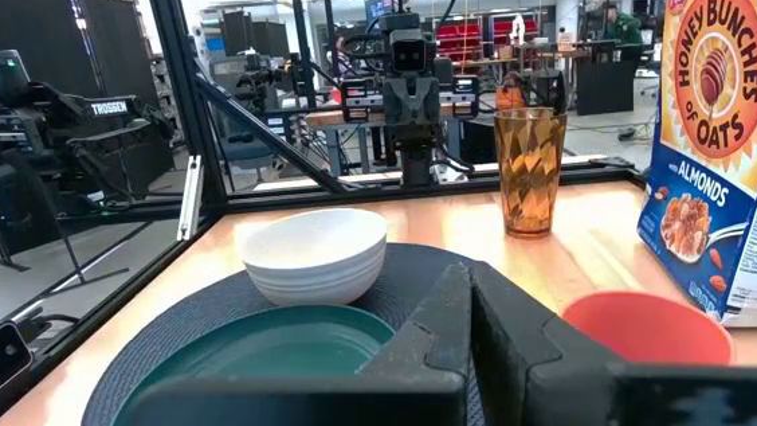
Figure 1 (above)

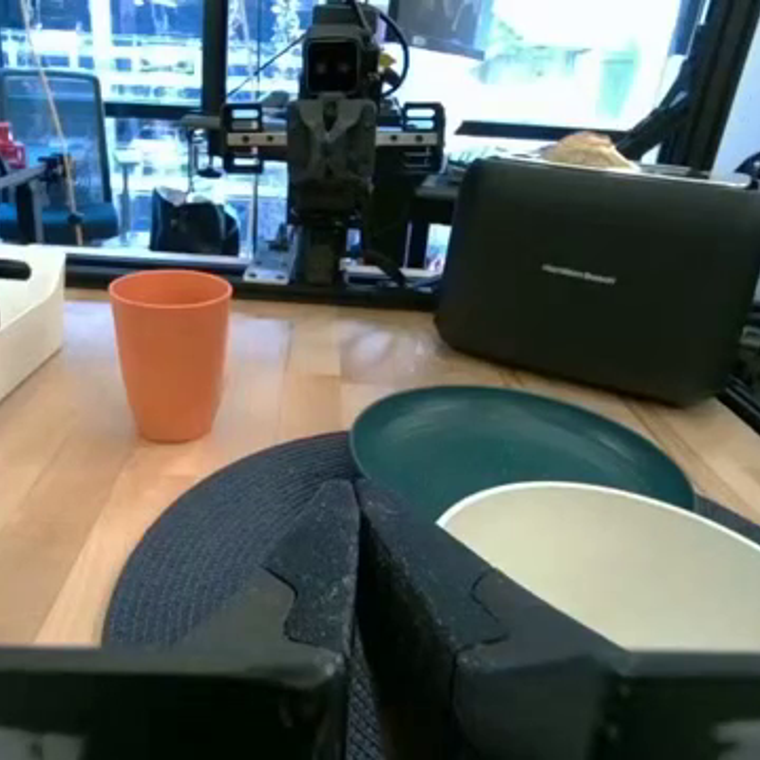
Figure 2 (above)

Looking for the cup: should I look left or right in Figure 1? right
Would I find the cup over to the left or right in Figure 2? left
